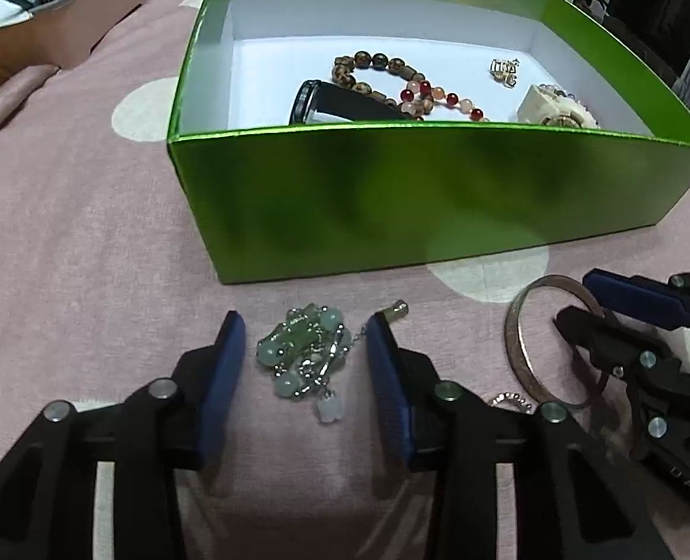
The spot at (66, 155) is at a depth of 15.9 cm.
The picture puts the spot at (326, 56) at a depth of 22.0 cm.
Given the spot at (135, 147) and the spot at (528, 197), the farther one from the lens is the spot at (135, 147).
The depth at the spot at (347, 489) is 10.9 cm.
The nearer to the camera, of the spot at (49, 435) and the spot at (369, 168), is the spot at (49, 435).
